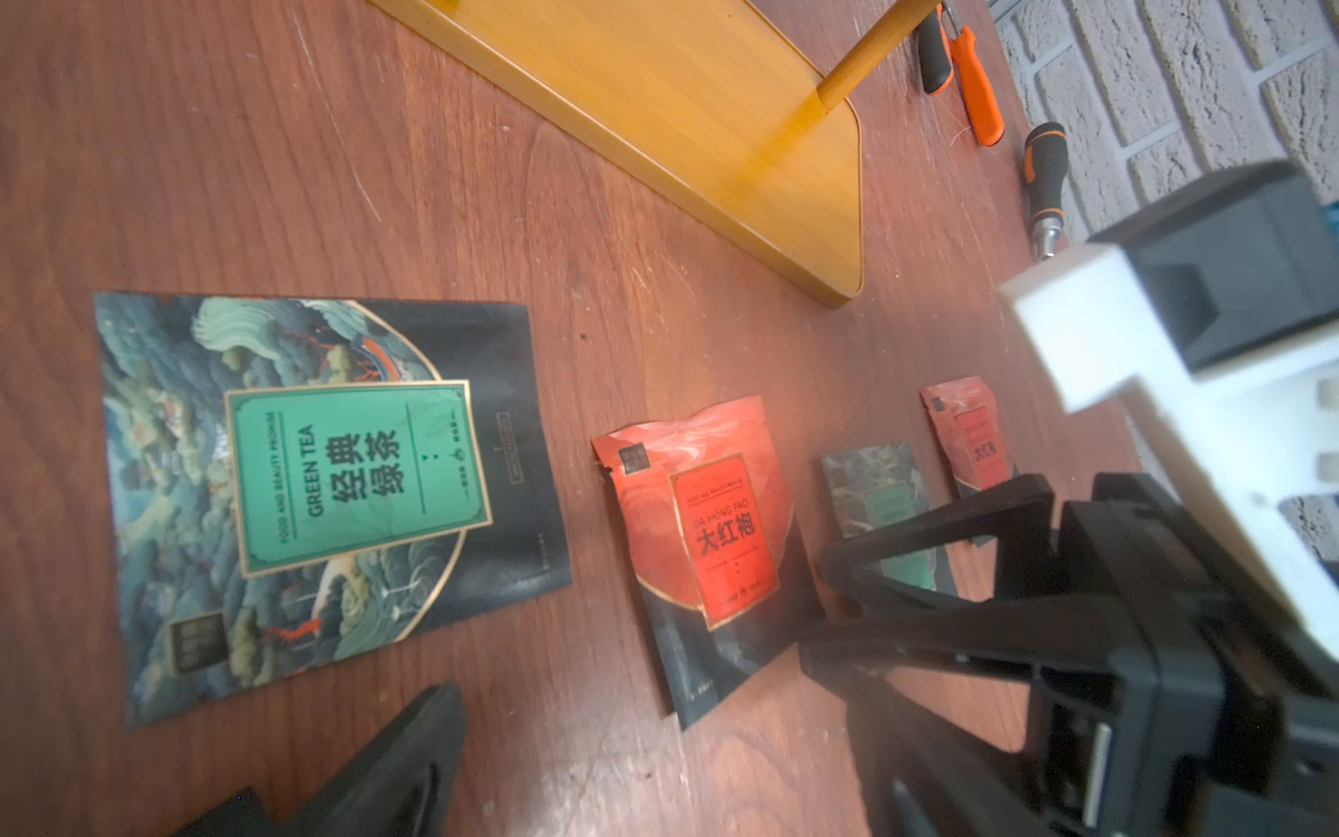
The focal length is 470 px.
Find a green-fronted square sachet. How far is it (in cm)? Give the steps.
Location: (360, 472)
Edge pixels: (340, 386), (368, 548)
Size in pixels = sqrt((368 - 340)^2 + (548 - 386)^2) = 164 px
Physical size: about 3.7 cm
Depth = focal length * physical size / size in pixels = 470 * 3.7 / 164 = 10.6 cm
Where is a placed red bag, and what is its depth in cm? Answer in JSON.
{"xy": [704, 495], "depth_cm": 16.9}
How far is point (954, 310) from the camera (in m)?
0.319
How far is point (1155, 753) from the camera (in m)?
0.101
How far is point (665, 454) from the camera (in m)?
0.165
